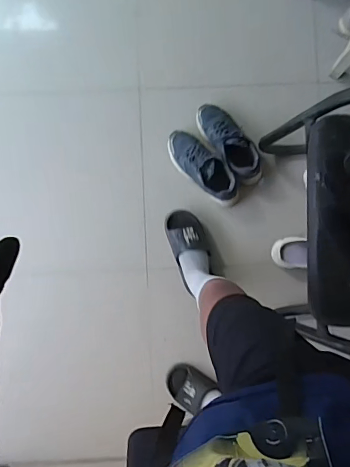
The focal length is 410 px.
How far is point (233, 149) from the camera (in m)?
1.263
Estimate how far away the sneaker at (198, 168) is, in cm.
130.4
